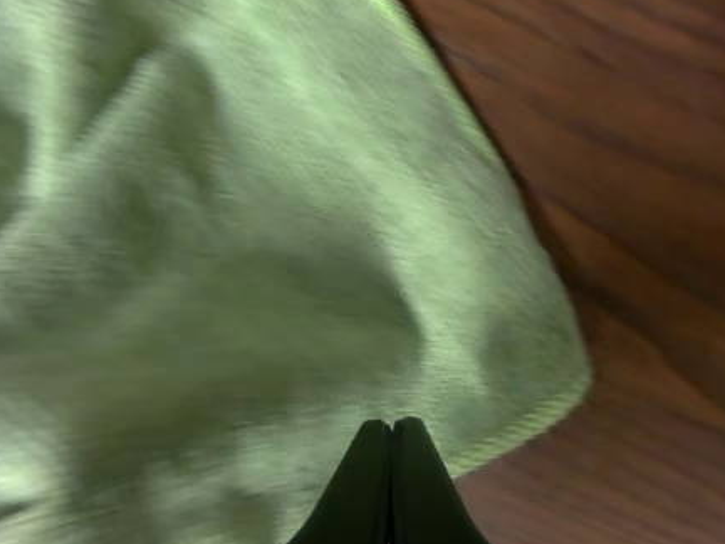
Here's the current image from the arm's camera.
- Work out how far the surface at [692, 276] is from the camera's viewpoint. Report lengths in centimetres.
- About 13.0 centimetres from the camera.
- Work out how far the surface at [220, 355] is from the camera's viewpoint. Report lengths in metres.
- It's 0.146 metres away.
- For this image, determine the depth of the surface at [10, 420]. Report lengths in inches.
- That's 6.1 inches.
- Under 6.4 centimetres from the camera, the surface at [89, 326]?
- nope
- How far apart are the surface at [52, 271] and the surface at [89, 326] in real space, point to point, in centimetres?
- I'd say 1.8 centimetres.
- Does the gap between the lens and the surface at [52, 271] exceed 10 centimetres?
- yep
